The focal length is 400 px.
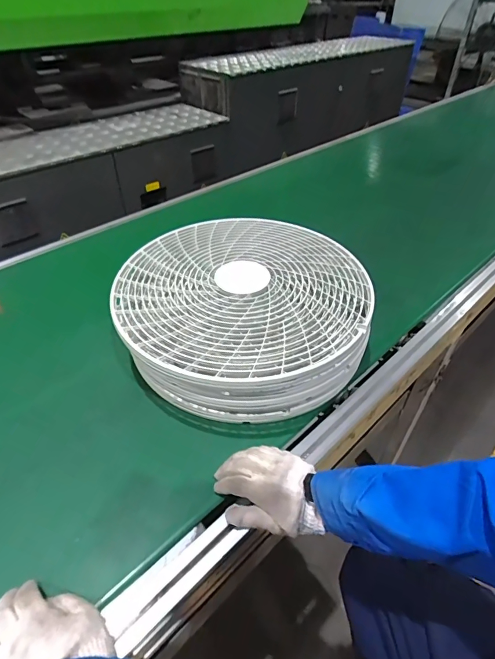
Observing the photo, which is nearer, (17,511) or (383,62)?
(17,511)

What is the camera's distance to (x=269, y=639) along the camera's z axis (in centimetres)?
109.3

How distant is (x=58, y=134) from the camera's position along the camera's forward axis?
1.783m

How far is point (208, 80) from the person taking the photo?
78.47 inches

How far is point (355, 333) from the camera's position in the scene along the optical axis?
652 mm

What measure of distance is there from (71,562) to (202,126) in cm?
189.8

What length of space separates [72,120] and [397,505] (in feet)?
6.917

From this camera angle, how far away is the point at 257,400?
2.025 feet

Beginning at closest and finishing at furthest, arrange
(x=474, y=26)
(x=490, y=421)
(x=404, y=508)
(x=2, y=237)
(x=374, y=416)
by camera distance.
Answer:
(x=404, y=508) < (x=374, y=416) < (x=2, y=237) < (x=490, y=421) < (x=474, y=26)

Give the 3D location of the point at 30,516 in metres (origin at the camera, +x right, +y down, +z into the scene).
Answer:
(-0.307, 0.264, 0.571)

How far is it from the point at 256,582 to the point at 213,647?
19.2 cm

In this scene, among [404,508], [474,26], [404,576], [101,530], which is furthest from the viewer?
[474,26]

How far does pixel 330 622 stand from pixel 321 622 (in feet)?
0.083

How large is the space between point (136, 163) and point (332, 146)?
0.850 metres

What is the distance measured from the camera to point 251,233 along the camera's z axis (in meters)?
0.847

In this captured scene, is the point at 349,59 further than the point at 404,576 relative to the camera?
Yes

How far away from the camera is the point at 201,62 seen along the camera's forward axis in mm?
2026

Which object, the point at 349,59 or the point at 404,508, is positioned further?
the point at 349,59

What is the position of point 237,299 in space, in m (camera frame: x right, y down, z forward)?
(-0.017, -0.051, 0.685)

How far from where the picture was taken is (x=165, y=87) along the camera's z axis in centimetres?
246.0

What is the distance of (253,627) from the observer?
1.100 m

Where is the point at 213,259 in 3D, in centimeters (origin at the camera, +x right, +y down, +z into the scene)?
(-6.5, -13.5, 78.0)

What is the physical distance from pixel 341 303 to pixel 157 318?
1.027 feet
